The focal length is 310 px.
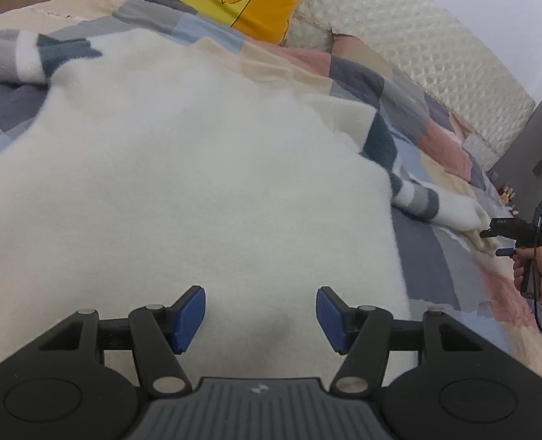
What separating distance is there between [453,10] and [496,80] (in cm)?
35.1

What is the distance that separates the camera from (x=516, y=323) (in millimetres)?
428

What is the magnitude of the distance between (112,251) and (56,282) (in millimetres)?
41

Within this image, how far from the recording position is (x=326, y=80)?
729 millimetres

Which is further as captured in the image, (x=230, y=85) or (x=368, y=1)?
(x=368, y=1)

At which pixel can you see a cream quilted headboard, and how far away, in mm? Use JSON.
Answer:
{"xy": [420, 39], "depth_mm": 930}

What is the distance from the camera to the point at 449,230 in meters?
0.51

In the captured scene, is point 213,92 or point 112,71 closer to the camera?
point 112,71

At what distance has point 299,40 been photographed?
0.96m

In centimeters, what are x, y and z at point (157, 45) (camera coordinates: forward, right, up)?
(39.5, -16.8, 26.6)

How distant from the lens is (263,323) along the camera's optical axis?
0.606 ft

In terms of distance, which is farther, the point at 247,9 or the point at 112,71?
the point at 247,9

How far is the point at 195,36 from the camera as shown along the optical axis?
0.59 m

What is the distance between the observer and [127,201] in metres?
0.20

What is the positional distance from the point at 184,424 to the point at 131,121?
0.880ft

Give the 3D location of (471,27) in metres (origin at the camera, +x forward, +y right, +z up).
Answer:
(0.913, 0.858, 0.812)

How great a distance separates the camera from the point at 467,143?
45.70 inches

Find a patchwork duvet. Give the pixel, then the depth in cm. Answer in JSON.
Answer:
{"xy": [423, 251], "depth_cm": 39.9}

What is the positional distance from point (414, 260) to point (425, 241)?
7.6 centimetres
